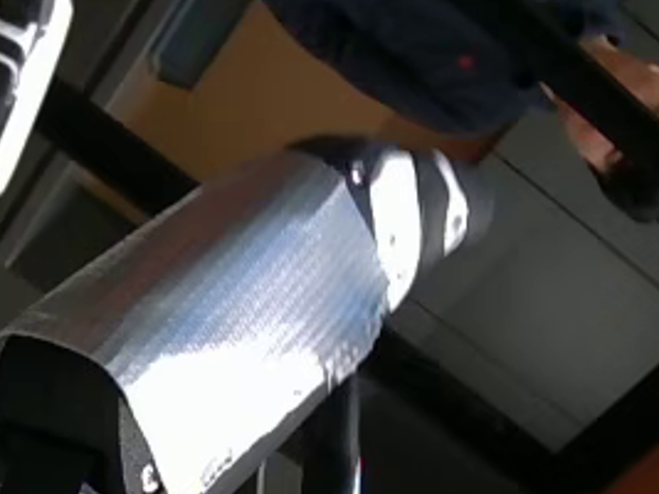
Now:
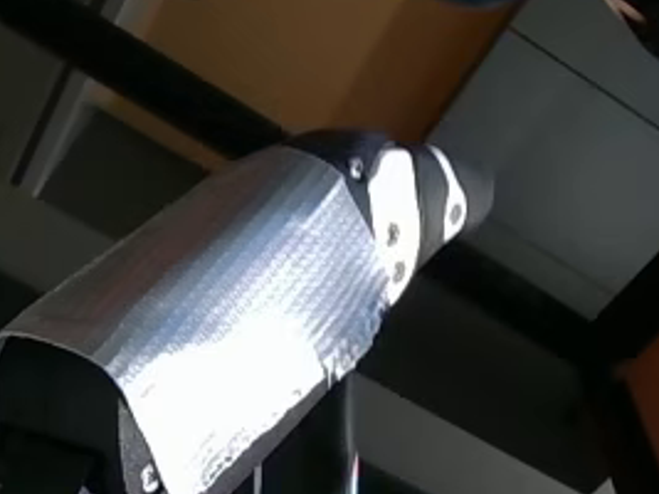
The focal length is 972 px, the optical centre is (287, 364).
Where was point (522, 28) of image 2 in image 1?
[504, 153]
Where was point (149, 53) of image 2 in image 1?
[133, 140]
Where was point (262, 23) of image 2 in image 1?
[252, 123]
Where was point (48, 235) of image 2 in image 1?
[14, 308]
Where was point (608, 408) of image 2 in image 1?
out of view
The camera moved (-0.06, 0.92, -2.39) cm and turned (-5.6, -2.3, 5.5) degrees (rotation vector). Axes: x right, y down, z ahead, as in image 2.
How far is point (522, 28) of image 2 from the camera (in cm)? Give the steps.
Same point in image 1: (504, 153)
Lens distortion: small
With the camera's turn undone = (504, 153) rotated by (5.6, 2.3, -5.5) degrees = (525, 26)
Parallax in x = 525 - 522 = 3 px, too small to triangulate
Depth by eye: about 207.4 cm
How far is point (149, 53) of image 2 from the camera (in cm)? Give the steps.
Same point in image 1: (133, 140)
Lens distortion: small
With the camera's turn undone = (133, 140) rotated by (5.6, 2.3, -5.5) degrees = (143, 54)
Parallax in x = 143 - 149 = -6 px, too small to triangulate
Depth by eye: about 76.2 cm
